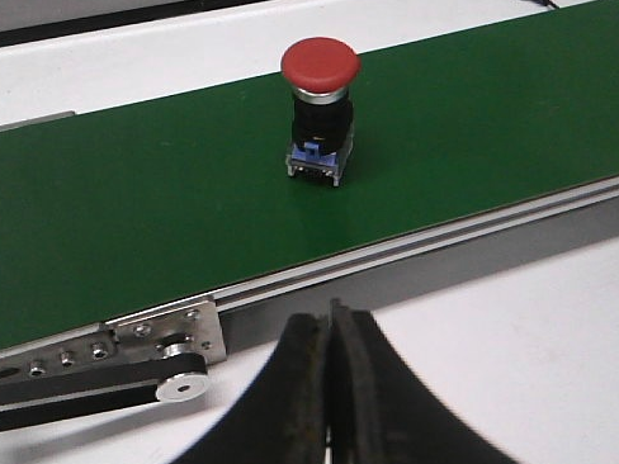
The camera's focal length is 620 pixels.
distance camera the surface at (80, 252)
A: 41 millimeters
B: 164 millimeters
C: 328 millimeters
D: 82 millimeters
C
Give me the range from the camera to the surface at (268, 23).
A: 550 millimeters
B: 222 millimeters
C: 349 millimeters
A
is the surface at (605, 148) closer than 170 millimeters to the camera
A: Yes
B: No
B
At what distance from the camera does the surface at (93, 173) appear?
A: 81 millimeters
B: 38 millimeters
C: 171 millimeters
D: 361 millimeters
D
